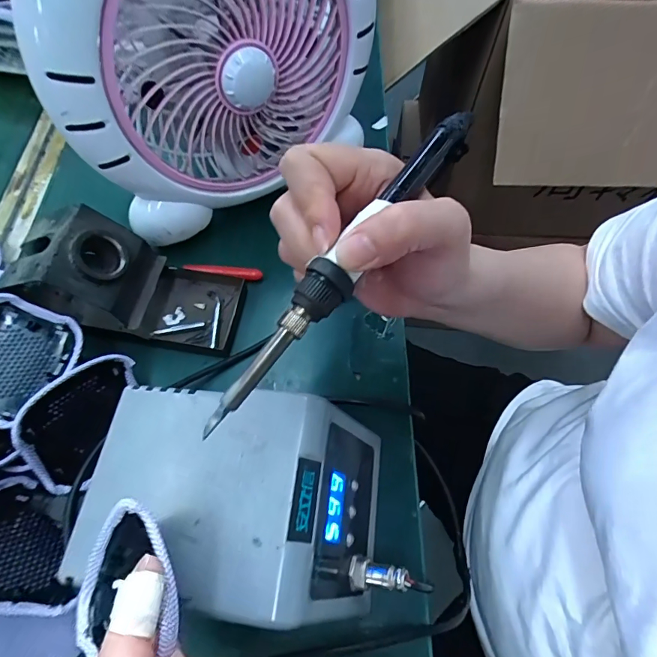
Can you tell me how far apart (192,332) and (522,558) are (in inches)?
12.70

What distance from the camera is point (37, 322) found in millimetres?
296

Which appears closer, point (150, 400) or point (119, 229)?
point (150, 400)

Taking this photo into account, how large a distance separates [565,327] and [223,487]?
11.32 inches

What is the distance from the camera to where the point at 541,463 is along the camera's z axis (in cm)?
35.7

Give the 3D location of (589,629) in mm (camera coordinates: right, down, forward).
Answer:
(175, 201, 280)

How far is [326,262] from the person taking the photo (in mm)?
184

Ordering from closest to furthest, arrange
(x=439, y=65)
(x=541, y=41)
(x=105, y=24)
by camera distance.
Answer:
(x=105, y=24) → (x=541, y=41) → (x=439, y=65)

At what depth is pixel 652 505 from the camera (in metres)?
0.206

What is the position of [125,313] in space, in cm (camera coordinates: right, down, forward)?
(-15.3, -1.1, 31.7)

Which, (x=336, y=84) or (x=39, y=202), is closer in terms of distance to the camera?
(x=336, y=84)

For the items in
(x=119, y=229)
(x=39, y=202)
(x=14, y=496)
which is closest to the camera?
(x=14, y=496)

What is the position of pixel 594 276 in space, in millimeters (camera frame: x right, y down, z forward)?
(201, -39, 318)

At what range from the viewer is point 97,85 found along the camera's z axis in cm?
26.3

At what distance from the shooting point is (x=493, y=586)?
0.349m

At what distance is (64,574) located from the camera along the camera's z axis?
0.694ft

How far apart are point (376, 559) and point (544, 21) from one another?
55.8 cm

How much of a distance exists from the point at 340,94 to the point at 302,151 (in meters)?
0.234

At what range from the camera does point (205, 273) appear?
0.375m

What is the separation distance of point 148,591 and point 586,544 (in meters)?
0.296

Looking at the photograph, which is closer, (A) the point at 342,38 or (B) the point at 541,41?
(A) the point at 342,38

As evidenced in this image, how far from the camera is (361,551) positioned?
263mm

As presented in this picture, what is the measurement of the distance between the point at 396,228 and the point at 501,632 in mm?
351
